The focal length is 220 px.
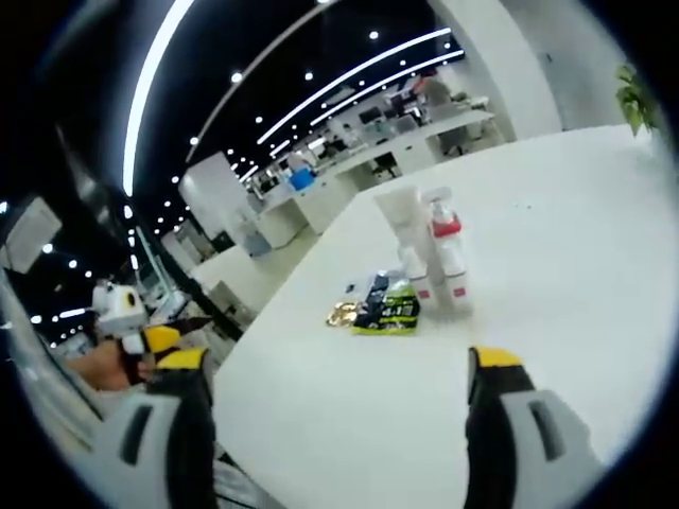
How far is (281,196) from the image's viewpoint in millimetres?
3312

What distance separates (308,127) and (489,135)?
4.218m

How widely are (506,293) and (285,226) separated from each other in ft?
12.285

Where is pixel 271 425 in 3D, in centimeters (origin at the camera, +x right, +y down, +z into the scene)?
(-11.0, 27.6, 26.1)

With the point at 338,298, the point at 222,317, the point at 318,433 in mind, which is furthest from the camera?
the point at 222,317

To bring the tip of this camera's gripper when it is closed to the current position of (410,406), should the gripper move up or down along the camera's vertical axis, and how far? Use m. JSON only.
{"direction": "down", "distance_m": 0.126}

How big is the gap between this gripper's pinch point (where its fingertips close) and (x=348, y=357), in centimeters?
22.4

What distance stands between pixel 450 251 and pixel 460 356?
132mm

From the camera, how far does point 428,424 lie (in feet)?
0.571

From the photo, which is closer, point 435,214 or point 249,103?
point 435,214

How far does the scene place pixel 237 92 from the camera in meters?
2.679

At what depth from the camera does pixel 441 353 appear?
0.244 m

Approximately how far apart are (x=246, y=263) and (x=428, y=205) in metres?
2.064

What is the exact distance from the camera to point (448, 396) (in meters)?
0.191

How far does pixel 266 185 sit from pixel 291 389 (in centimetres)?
533.1

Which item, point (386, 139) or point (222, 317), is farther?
point (386, 139)

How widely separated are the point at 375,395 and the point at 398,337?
95 millimetres

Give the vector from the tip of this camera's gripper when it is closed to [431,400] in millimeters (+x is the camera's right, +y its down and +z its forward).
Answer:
(94, 115, 71)

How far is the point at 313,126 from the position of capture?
5.048m

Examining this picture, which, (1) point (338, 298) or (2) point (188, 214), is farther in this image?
(2) point (188, 214)

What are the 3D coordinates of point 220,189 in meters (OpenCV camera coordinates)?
(-2.425, -1.279, 3.905)

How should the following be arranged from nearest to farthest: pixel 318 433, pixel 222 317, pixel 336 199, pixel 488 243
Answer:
pixel 318 433
pixel 488 243
pixel 222 317
pixel 336 199

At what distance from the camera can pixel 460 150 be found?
251.7cm

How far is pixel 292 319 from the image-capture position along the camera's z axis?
1.630ft

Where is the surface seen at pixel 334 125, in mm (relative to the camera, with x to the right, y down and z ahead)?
(-139, -3276, 5081)

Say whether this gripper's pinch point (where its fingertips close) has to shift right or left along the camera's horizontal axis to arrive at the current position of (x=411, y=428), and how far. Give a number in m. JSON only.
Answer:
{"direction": "right", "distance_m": 0.068}

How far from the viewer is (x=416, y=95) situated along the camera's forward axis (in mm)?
3508
